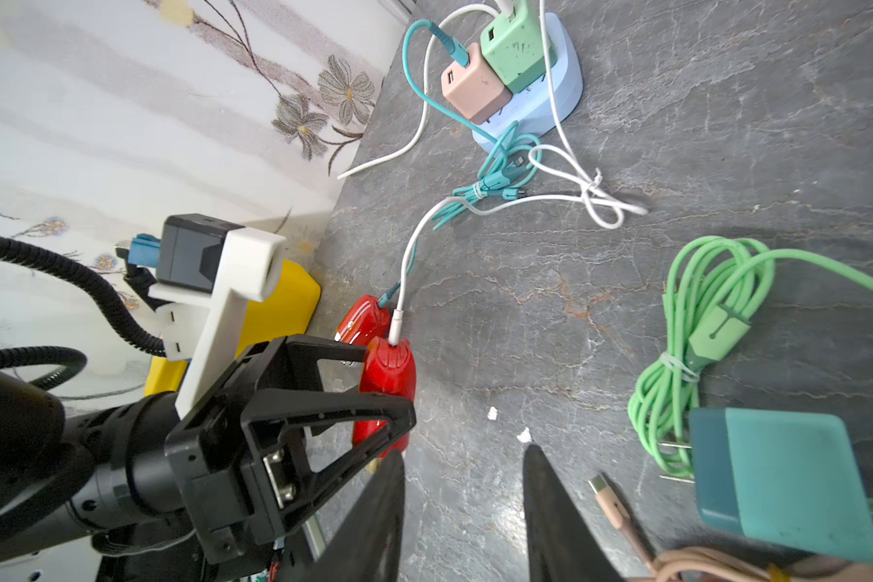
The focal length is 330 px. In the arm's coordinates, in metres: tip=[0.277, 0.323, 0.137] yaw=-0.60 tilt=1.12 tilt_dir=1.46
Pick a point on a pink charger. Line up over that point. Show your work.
Pink charger: at (474, 89)
Spot straight below the gripper: (620, 463)
Offset right in the image ≈ -0.037 m
Offset up in the image ≈ 0.247 m
Image right, in the arm's axes = (cos(yaw), sin(yaw)) = (cos(-0.60), sin(-0.60)) = (0.825, -0.565)
Image up, in the arm's axes = (-sin(yaw), cos(yaw)) = (0.565, 0.825)
Move = offset right * image right + offset up * image up = -0.037 * (0.825, -0.565) + 0.247 * (0.565, 0.825) = (0.109, 0.225) m
Target = tip + move = (0.277, 0.323) + (0.109, 0.225) = (0.386, 0.548) m
Distance to move = sqrt(0.109^2 + 0.225^2) = 0.250 m
Lined up to begin with (within 0.02 m)? 0.250 >= 0.02, so no
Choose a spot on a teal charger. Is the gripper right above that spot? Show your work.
Teal charger: at (775, 467)
Spot straight below the gripper: (620, 463)
Offset right in the image ≈ 0.065 m
Offset up in the image ≈ -0.001 m
Image right, in the arm's axes = (cos(yaw), sin(yaw)) = (cos(-0.60), sin(-0.60)) = (0.825, -0.565)
Image up, in the arm's axes = (-sin(yaw), cos(yaw)) = (0.565, 0.825)
Move = offset right * image right + offset up * image up = 0.065 * (0.825, -0.565) + (-0.001) * (0.565, 0.825) = (0.053, -0.038) m
Target = tip + move = (0.277, 0.323) + (0.053, -0.038) = (0.330, 0.285) m
Distance to move = sqrt(0.053^2 + (-0.038)^2) = 0.065 m
Lined up (within 0.02 m)? 0.065 >= 0.02, so no
